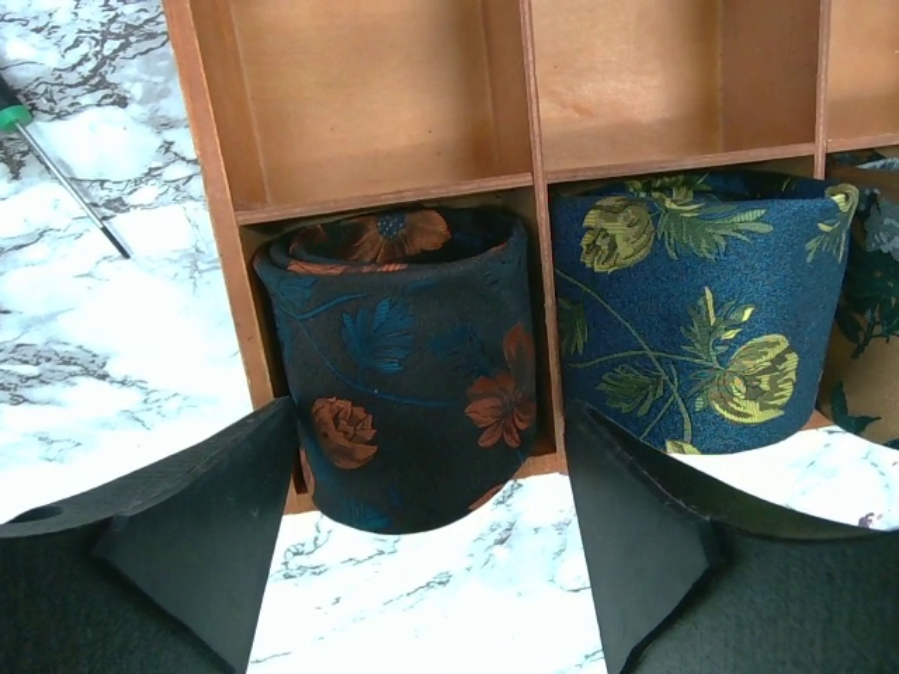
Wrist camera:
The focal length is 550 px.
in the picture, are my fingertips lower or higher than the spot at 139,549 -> higher
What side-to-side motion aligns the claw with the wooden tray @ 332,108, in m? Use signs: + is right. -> -0.034
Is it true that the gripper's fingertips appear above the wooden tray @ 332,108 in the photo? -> no
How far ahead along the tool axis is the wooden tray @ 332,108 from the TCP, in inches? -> 3.7
